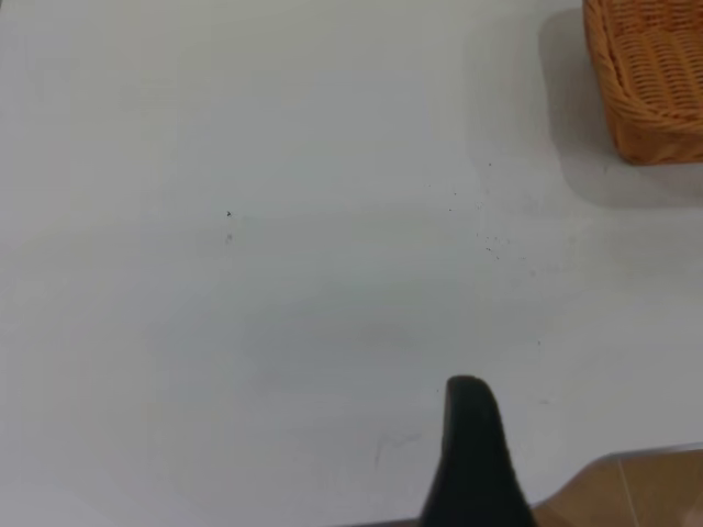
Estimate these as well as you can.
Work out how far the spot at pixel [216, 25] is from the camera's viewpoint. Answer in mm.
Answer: About 595 mm
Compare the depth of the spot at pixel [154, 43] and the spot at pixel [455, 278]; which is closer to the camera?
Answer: The spot at pixel [455, 278]
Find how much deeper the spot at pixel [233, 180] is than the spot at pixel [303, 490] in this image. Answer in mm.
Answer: About 107 mm
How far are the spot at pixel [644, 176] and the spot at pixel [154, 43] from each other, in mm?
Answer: About 418 mm
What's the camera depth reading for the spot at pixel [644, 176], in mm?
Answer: About 501 mm
